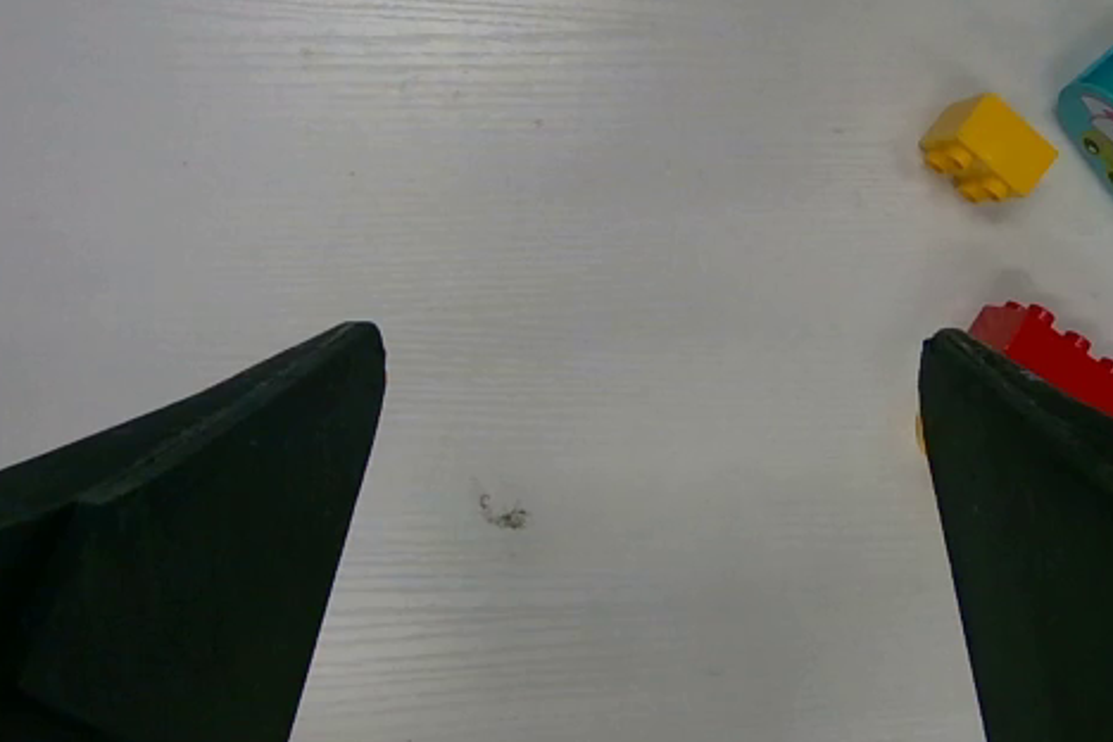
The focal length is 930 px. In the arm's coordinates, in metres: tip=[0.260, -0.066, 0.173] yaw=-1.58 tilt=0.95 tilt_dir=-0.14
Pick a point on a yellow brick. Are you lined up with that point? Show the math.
Yellow brick: at (981, 143)
Spot straight below the gripper: (580, 316)
Gap right in the picture ≈ 0.123 m
Gap up in the picture ≈ 0.056 m
Picture right, in the arm's axes = (cos(yaw), sin(yaw)) = (cos(-1.58), sin(-1.58)) = (-0.009, -1.000)
Picture up, in the arm's axes = (-sin(yaw), cos(yaw)) = (1.000, -0.009)
Move = gap right × picture right + gap up × picture up = 0.123 × (-0.009, -1.000) + 0.056 × (1.000, -0.009) = (0.055, -0.124) m
New position = tip + move = (0.260, -0.066) + (0.055, -0.124) = (0.315, -0.190) m
Length of the move = √(0.055² + (-0.124)²) = 0.136 m
Lined up (within 0.02 m)? 0.136 ≥ 0.02, so no
